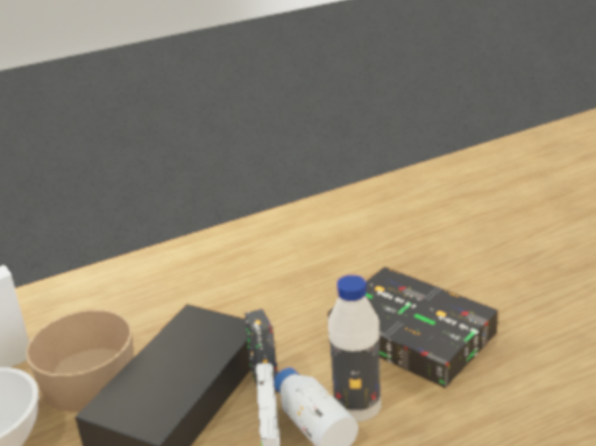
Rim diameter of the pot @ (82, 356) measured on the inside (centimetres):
11.5
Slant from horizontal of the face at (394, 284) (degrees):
0
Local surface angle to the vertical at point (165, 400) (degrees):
90
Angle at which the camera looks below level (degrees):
30
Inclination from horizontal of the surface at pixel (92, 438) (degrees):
90
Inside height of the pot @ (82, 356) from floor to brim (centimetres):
5.5
